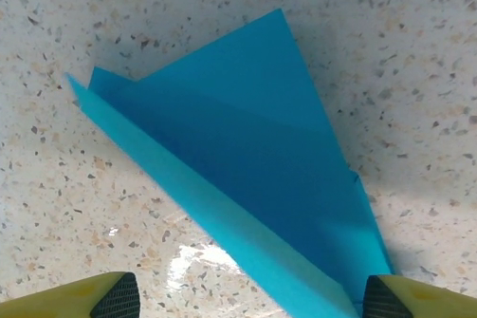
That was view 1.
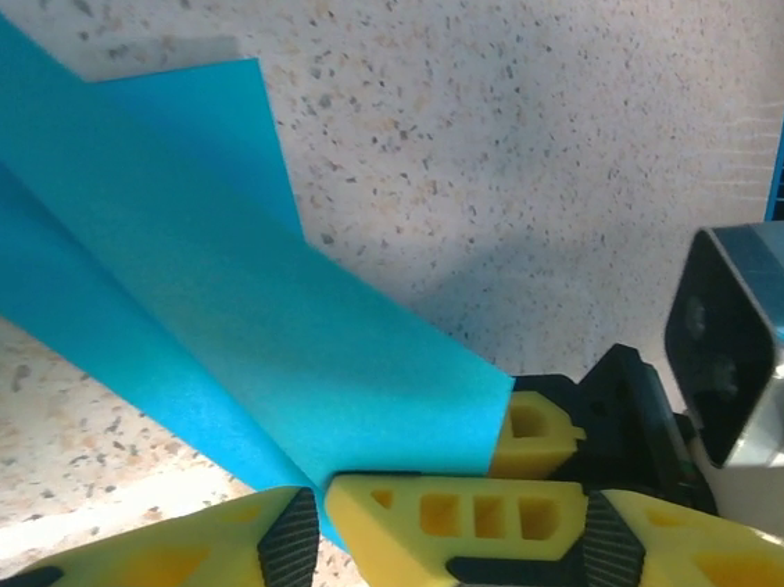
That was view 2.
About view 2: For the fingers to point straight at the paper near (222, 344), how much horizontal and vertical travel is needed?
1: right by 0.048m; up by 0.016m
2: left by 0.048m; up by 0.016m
2
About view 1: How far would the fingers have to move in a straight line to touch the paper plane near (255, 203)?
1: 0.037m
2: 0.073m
1
